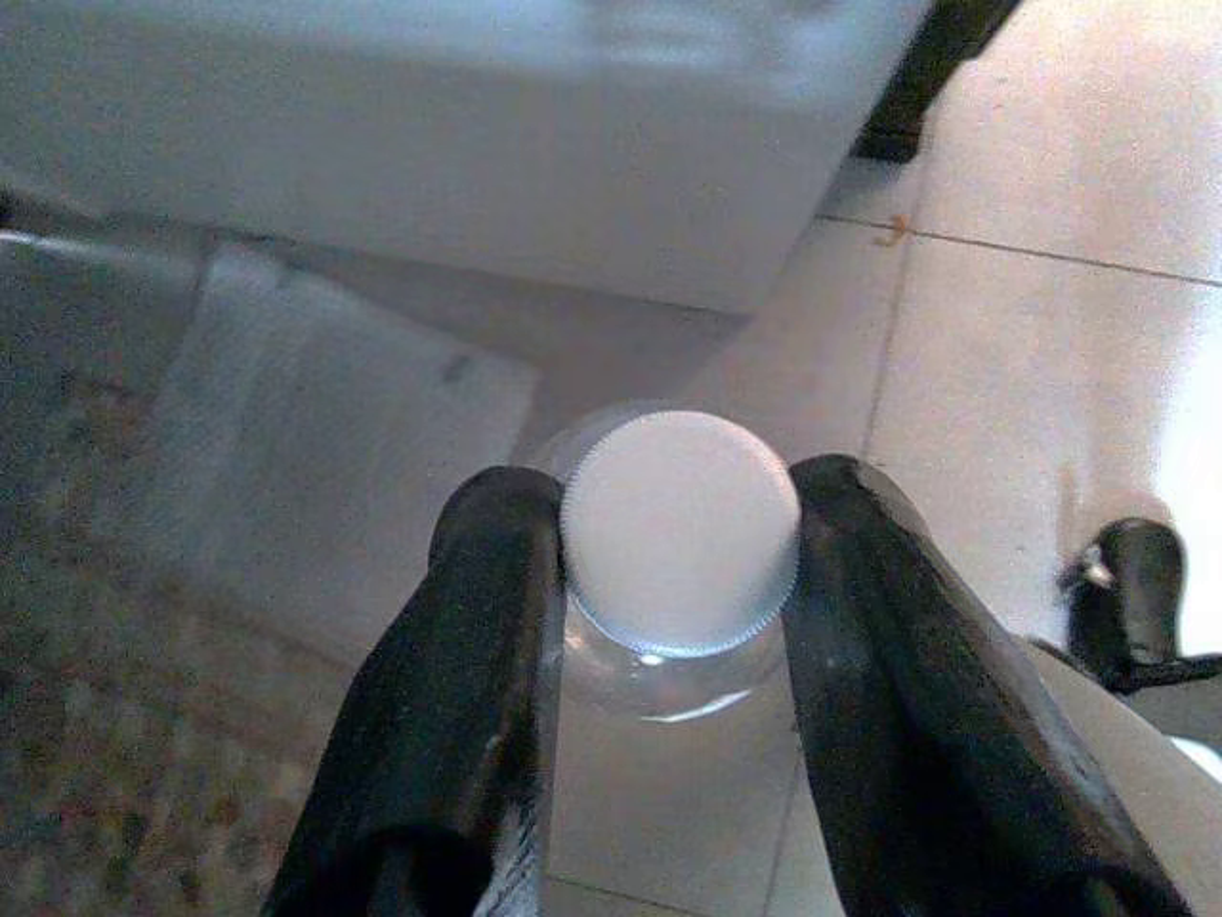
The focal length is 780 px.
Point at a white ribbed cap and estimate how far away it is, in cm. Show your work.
Position in the image: (680, 505)
Edge pixels: (680, 411), (680, 656)
Size in the image = 656 - 411 = 245 px
Real size ≈ 2.8 cm
Distance from the camera = focal length * real size / size in the image = 780 * 2.8 / 245 = 8.9 cm
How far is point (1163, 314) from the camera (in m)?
0.59
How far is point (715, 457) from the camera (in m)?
0.09
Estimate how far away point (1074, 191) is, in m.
0.59
